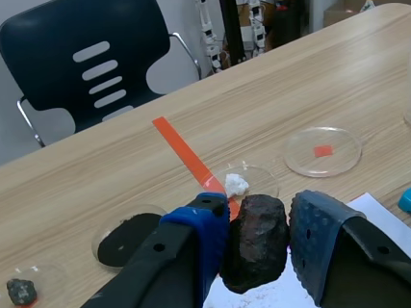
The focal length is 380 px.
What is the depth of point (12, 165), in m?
0.565
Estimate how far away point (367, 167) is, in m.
0.419
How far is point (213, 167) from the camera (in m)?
0.472
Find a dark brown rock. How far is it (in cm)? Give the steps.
Pixel: (251, 254)
Opposite edges: (229, 239), (286, 251)
Size in pixels = √((286 − 229)² + (251 − 239)²) = 58 px
Real size ≈ 2.2 cm
Depth = focal length × real size / size in pixels = 380 × 2.2 / 58 = 14.4 cm
